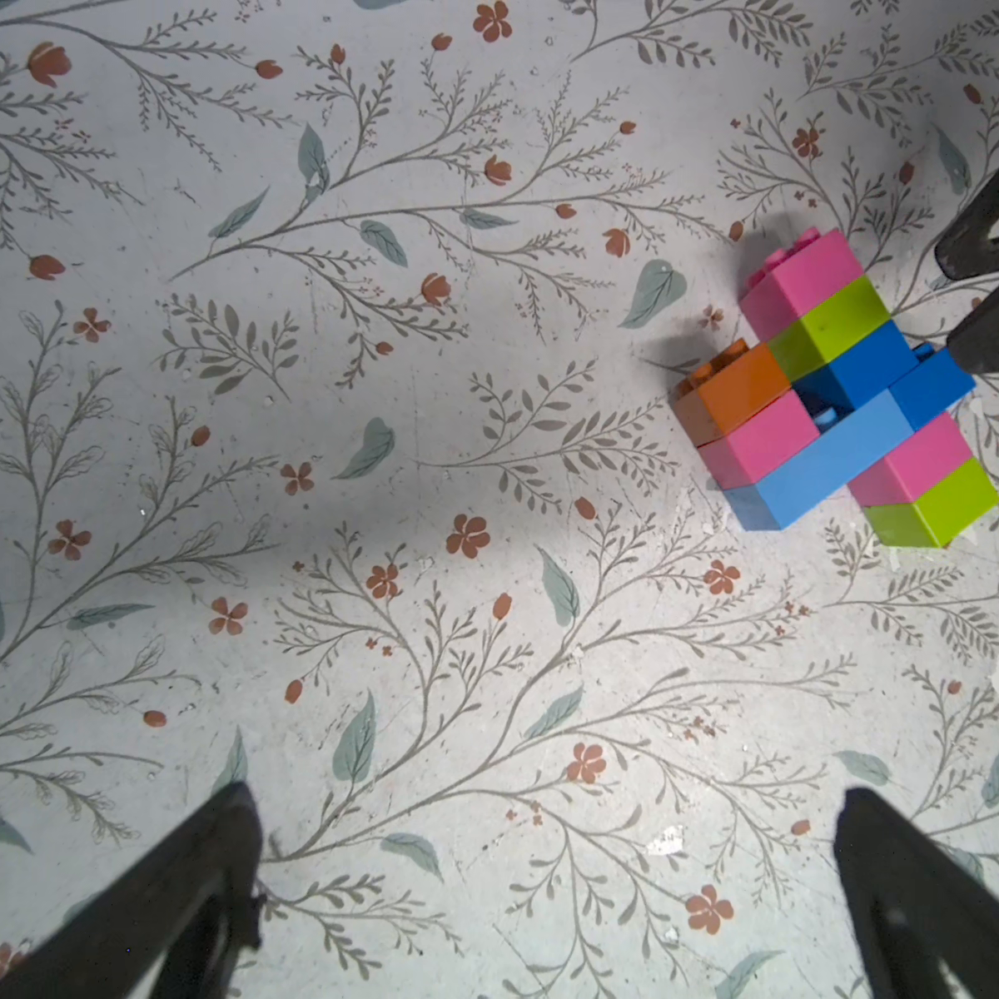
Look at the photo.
[request] What planar nudge makes the fingers point straight at the pink lego brick at (933, 452)? Answer in a sentence.
[reply] Move the gripper 13.9 cm to the right and 0.8 cm up.
[request] fingertips—the lime-green brick at (927, 522) distance? Answer in a sentence.
[reply] It measures 18.2 cm.
[request] How far in front of the tool tip does the pink lego brick at (933, 452) sit along the gripper's axis, ignoring sideways offset? Answer in a sentence.
[reply] It's 13.3 cm.
